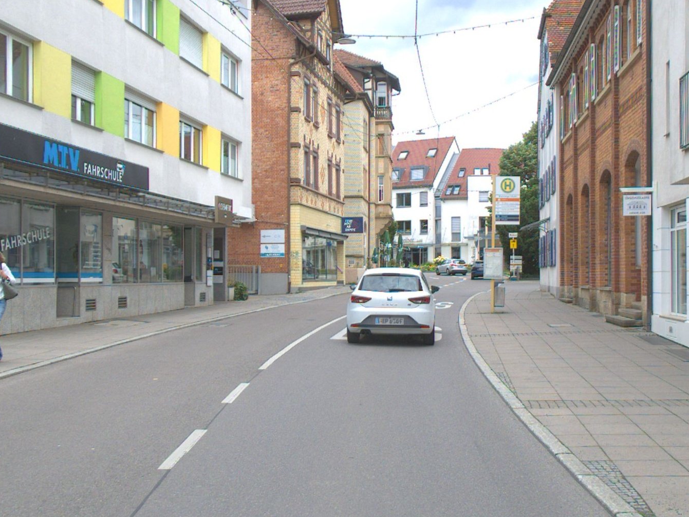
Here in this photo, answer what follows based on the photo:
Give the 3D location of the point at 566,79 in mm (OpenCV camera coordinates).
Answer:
(8161, -6266, 30404)

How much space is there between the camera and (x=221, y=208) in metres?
26.1

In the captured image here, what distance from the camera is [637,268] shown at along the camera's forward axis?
20.0m

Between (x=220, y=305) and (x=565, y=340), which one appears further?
(x=220, y=305)

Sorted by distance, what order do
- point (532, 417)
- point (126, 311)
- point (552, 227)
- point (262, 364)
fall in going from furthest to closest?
point (552, 227) > point (126, 311) > point (262, 364) > point (532, 417)

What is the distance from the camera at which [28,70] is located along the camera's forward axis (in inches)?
719

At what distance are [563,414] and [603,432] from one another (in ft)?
2.93

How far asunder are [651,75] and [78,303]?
1384cm

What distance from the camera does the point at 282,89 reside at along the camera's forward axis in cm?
3990

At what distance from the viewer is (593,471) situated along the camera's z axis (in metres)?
6.27

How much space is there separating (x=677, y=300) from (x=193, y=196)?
51.6ft

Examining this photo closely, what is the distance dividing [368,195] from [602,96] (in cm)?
3651

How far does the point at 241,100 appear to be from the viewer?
3165cm

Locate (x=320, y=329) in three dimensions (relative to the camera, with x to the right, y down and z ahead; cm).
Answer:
(-55, 156, 1920)

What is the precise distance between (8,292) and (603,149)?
16521 millimetres

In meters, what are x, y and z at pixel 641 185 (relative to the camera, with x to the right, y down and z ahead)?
(7.24, -1.71, 20.14)

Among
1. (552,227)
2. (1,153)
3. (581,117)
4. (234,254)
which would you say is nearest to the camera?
(1,153)

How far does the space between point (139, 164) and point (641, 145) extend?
13.0 metres

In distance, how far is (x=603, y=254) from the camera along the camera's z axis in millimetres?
23446

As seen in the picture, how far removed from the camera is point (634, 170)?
20.1 metres

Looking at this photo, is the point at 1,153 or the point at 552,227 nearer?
the point at 1,153

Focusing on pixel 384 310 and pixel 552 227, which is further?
pixel 552 227

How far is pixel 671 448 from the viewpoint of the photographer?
6975 millimetres
